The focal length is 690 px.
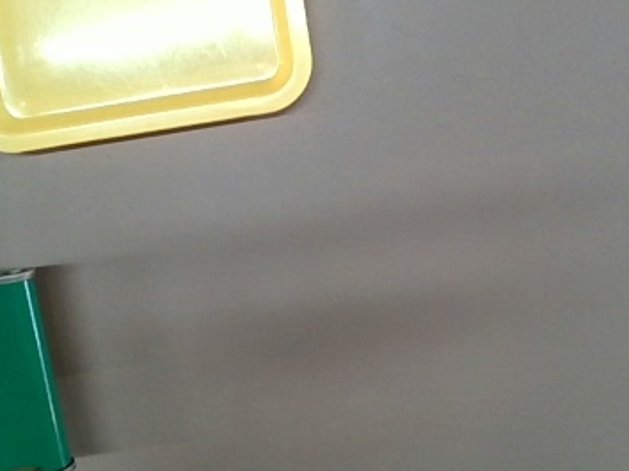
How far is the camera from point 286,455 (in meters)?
0.592

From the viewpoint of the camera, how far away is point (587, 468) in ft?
1.989

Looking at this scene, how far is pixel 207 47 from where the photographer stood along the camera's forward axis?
52.6 centimetres

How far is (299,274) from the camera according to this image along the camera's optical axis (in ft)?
1.847

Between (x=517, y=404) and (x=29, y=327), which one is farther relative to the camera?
(x=517, y=404)

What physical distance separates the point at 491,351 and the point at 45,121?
1.332 ft

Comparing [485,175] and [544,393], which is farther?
[544,393]

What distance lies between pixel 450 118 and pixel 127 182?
0.261 meters

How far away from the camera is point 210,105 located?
20.38 inches

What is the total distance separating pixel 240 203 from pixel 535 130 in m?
0.241

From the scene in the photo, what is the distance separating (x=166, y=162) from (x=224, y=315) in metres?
0.133

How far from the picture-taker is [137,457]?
0.587m

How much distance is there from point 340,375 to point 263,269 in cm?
11.2

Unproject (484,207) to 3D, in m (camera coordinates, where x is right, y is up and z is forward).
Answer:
(0.137, 0.023, 0.559)

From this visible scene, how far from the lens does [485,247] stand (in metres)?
0.566

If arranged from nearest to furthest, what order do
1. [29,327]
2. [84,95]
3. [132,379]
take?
[29,327]
[84,95]
[132,379]

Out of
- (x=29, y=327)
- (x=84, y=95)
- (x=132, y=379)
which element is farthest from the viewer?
(x=132, y=379)

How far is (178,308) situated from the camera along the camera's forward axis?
564 mm

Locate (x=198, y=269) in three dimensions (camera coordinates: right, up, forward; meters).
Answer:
(-0.095, -0.028, 0.558)

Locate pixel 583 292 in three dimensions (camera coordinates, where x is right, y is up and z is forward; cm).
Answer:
(22.4, -4.7, 57.6)

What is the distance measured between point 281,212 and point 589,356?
0.288 meters

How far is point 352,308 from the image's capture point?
0.570 metres

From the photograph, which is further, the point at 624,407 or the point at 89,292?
the point at 624,407
